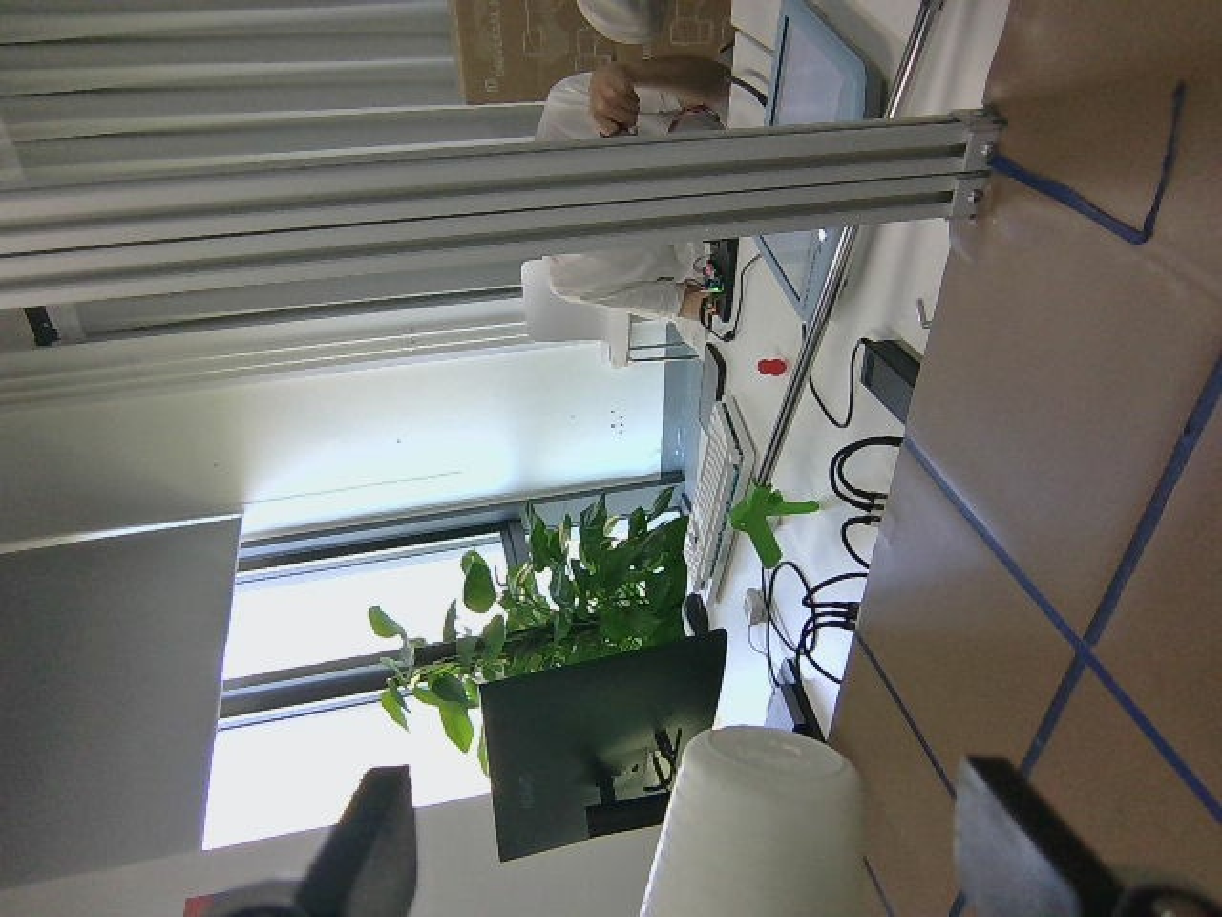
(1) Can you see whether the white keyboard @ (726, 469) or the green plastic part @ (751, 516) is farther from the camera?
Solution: white keyboard
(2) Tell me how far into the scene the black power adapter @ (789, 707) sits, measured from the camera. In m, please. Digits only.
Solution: 1.243
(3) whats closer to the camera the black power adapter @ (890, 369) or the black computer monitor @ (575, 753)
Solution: black power adapter
